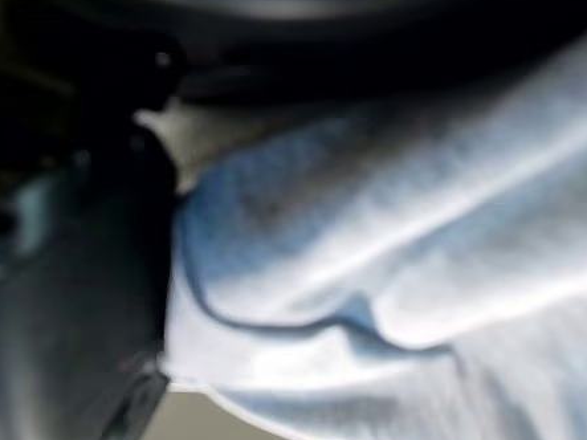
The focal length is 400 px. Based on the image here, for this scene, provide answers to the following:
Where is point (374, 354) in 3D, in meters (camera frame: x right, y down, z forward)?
(0.015, 0.025, 0.075)

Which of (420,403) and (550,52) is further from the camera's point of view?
(420,403)

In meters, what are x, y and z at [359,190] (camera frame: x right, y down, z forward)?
(0.010, -0.005, 0.060)

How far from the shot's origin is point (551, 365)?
0.237 feet

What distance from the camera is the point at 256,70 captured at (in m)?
0.06

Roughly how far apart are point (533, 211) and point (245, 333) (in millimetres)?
51

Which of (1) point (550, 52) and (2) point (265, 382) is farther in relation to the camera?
(2) point (265, 382)

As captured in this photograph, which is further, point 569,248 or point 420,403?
point 420,403

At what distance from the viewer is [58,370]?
62 millimetres

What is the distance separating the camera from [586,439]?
0.07 metres

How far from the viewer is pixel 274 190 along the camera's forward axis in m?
0.07

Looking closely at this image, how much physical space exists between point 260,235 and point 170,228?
0.02m

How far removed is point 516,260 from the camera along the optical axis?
61 mm

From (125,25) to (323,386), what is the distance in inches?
2.86

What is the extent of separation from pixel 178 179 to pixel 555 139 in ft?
0.19

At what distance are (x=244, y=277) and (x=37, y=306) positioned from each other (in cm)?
2.6

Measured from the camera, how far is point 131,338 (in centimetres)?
7.2

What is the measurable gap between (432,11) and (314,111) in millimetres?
24

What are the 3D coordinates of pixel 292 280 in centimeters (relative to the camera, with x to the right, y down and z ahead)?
(0.0, 0.9, 6.3)

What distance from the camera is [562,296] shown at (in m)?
0.06

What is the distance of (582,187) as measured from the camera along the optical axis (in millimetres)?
56
